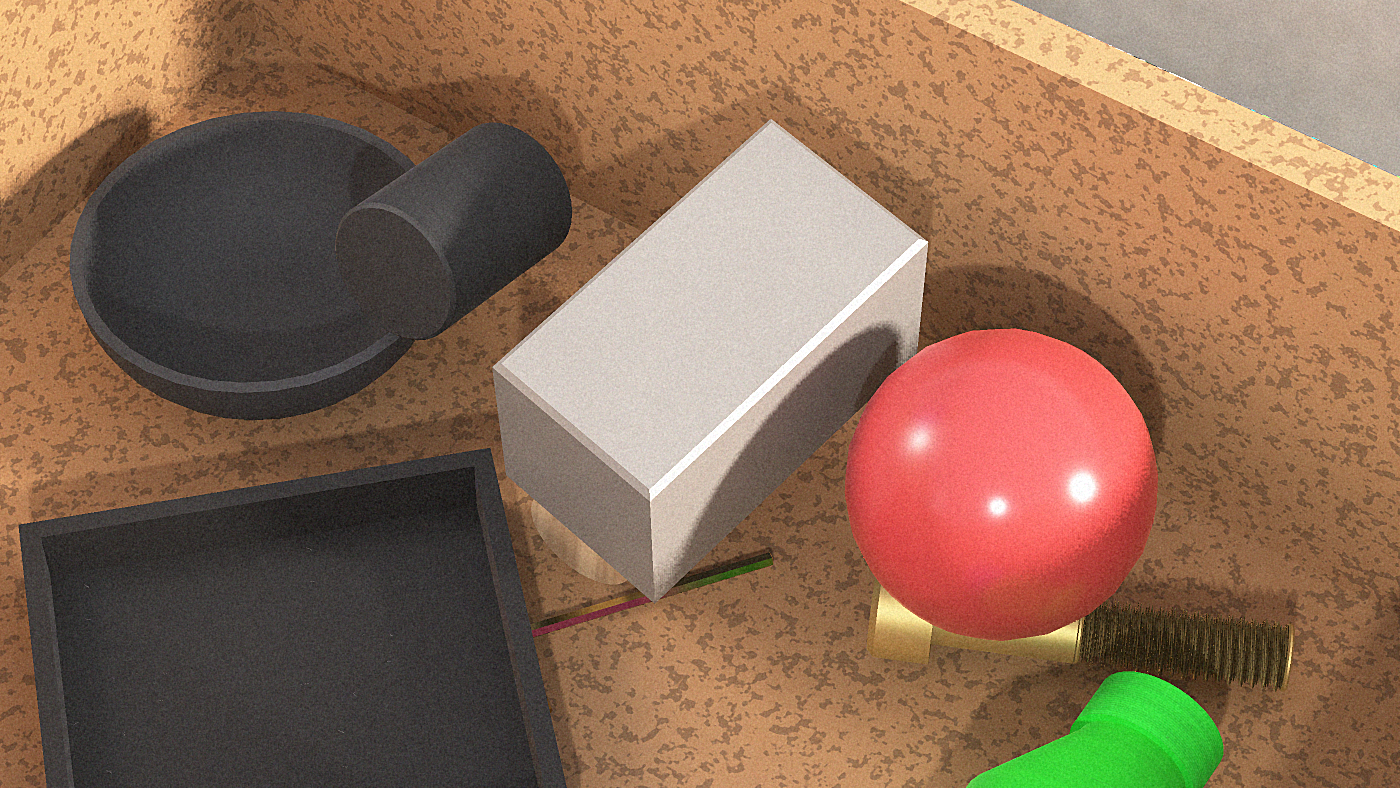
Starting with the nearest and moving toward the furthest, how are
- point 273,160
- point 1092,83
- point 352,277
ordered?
point 1092,83 < point 352,277 < point 273,160

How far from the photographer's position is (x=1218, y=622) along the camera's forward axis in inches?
28.67

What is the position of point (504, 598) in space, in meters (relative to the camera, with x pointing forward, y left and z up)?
(0.728, 0.043, -0.045)

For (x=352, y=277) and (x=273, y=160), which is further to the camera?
(x=273, y=160)

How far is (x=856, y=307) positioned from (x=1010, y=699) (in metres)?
0.101

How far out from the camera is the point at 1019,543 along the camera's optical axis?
2.212 feet

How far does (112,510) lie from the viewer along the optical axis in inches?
29.22

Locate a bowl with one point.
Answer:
[236,265]

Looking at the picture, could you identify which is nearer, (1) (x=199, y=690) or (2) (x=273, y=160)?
(1) (x=199, y=690)

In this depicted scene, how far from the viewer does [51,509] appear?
76.9 cm

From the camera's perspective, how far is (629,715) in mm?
734

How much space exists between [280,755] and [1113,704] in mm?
181

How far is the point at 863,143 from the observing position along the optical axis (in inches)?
29.58

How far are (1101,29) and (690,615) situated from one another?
303 millimetres

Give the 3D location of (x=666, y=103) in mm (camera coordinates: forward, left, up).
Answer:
(784, 8, 69)

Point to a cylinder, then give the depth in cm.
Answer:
(453,230), 73.6 cm

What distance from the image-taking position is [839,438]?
0.784 metres

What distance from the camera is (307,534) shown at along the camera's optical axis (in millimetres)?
757

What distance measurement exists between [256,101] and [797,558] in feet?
0.657
